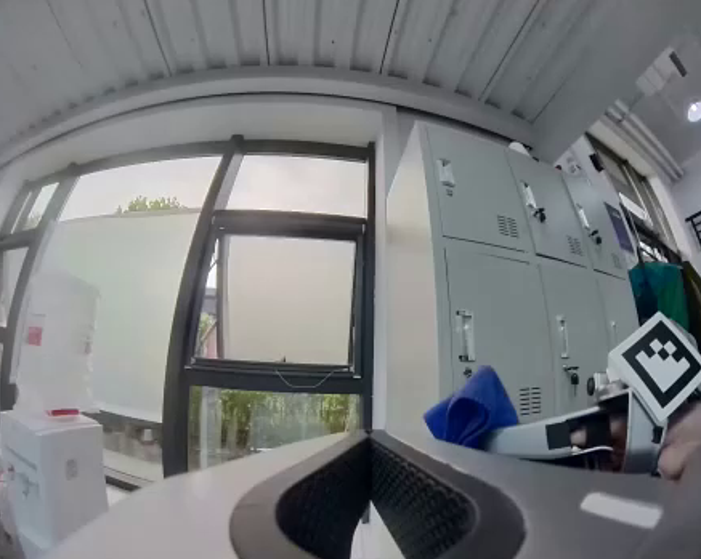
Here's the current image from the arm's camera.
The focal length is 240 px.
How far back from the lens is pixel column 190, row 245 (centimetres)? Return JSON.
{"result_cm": 119.6}
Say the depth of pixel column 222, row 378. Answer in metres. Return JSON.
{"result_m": 1.009}
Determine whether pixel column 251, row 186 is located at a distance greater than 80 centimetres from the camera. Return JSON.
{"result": true}
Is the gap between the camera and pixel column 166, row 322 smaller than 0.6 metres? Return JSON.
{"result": false}
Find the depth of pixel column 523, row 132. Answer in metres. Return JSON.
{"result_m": 1.493}
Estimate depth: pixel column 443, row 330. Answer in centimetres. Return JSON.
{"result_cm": 45.7}
